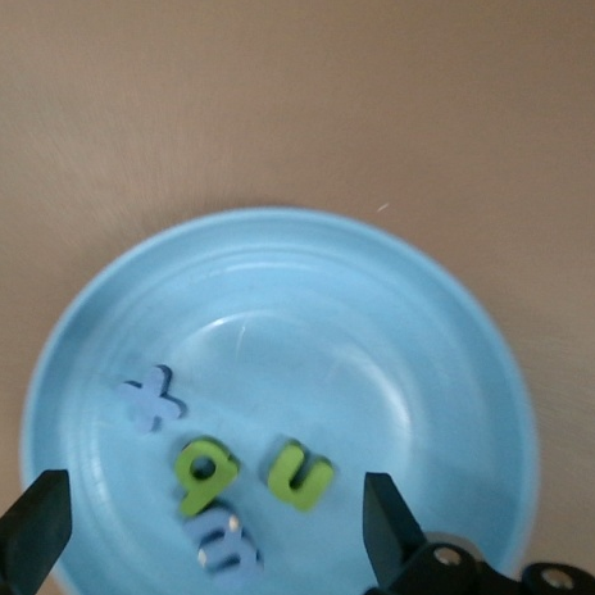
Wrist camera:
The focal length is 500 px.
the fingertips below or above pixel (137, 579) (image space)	above
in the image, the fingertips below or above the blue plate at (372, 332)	below
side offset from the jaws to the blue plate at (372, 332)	right by 6 centimeters
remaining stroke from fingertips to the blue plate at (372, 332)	4 centimeters
